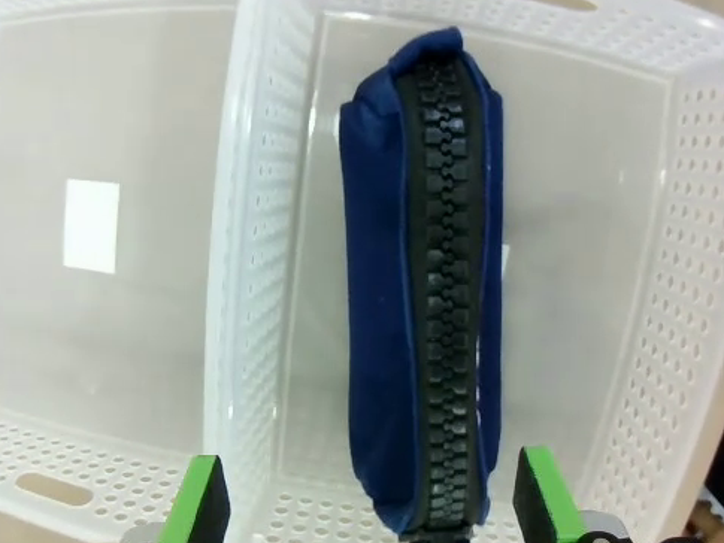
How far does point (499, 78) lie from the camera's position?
25.3cm

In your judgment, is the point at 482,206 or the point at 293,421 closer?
the point at 482,206

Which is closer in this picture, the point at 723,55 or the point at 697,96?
the point at 723,55

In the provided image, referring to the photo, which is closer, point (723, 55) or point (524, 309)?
point (723, 55)

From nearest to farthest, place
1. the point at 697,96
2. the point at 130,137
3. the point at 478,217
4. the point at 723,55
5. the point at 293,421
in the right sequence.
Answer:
the point at 478,217 < the point at 723,55 < the point at 697,96 < the point at 130,137 < the point at 293,421

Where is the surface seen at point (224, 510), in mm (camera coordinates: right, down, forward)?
(-35, 60, 125)

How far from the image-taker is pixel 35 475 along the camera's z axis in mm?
264

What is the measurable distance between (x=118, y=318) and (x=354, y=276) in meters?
0.140

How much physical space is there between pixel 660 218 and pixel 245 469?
244 millimetres

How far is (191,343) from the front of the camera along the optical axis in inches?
11.32

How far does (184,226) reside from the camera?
276mm

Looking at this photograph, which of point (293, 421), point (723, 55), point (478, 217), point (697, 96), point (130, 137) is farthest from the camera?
point (293, 421)

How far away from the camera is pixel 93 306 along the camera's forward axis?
11.33 inches

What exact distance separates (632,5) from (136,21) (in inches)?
9.55

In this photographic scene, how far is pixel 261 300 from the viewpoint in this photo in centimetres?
23.6

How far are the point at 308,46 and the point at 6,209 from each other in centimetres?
20.4

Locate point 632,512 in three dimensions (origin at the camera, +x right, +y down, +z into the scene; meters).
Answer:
(0.139, 0.122, 0.235)

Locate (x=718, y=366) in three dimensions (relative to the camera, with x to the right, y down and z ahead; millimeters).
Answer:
(156, 39, 199)

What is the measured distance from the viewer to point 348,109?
23.4cm

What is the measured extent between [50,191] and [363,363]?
204 millimetres

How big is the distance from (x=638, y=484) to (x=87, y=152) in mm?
343

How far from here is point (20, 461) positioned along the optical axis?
269 mm

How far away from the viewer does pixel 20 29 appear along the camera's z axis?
25.9 centimetres
